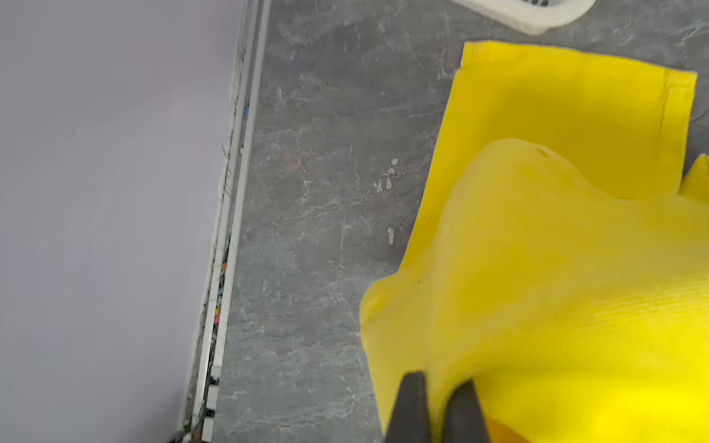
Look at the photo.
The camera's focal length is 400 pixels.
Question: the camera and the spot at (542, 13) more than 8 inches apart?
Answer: Yes

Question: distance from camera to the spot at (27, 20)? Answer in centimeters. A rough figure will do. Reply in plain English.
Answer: Along the camera's viewing axis, the spot at (27, 20) is 34 centimeters out.

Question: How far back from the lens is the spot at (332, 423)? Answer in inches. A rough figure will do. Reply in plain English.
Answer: From the viewpoint of this photo, the spot at (332, 423) is 16 inches away.

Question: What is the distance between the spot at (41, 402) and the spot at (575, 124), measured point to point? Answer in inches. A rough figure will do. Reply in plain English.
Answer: The segment joining the spot at (41, 402) and the spot at (575, 124) has a length of 19 inches.

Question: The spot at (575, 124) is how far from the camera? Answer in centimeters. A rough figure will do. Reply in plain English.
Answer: In camera coordinates, the spot at (575, 124) has a depth of 33 centimeters.

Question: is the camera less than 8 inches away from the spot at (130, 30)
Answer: No

